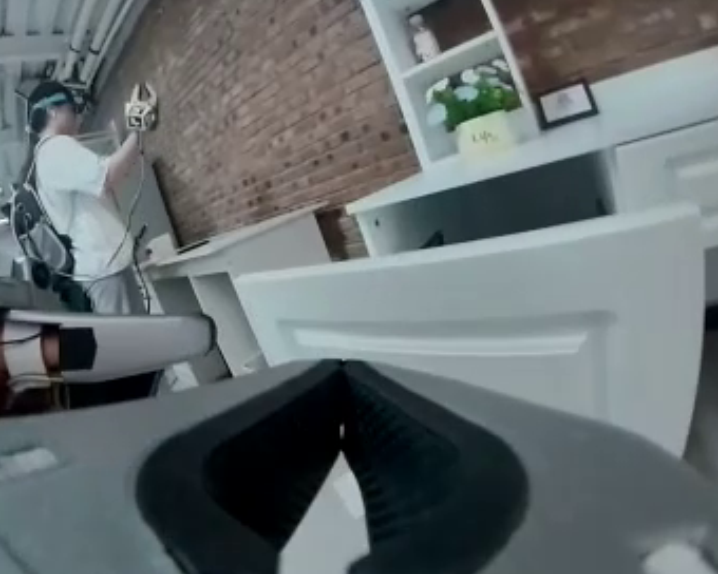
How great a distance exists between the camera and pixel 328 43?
3.321 ft

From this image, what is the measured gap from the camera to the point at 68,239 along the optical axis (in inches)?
35.93

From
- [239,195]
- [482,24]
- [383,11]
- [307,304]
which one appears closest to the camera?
[307,304]

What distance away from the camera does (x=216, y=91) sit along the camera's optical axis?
1424mm

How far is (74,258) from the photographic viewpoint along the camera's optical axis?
3.053 ft

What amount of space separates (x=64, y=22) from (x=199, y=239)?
229.1 centimetres

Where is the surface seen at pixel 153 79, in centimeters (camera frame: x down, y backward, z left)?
(-138.9, -167.5, 147.6)

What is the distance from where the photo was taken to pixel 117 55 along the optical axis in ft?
6.03

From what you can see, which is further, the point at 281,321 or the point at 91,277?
the point at 91,277

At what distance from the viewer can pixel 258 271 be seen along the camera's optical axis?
1.05 metres

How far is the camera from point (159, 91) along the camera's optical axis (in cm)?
169.3

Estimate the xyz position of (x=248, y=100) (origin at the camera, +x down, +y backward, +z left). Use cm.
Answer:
(-90.3, -133.9, 55.6)

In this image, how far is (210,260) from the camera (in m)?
1.01

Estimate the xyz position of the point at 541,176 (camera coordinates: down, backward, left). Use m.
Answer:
(-0.228, -0.632, -0.413)

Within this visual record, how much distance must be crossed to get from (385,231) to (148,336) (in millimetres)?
481

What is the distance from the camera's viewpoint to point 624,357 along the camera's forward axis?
16.2 centimetres

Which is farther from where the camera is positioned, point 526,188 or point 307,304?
point 526,188

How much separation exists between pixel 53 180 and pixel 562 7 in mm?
1738

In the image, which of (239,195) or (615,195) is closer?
(615,195)

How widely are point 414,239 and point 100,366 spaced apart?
61.6cm

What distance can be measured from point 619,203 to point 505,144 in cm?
29.2

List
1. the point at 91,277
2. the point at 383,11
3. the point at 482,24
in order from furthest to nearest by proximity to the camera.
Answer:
the point at 91,277 > the point at 482,24 > the point at 383,11

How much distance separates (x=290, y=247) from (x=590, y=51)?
3.911 ft
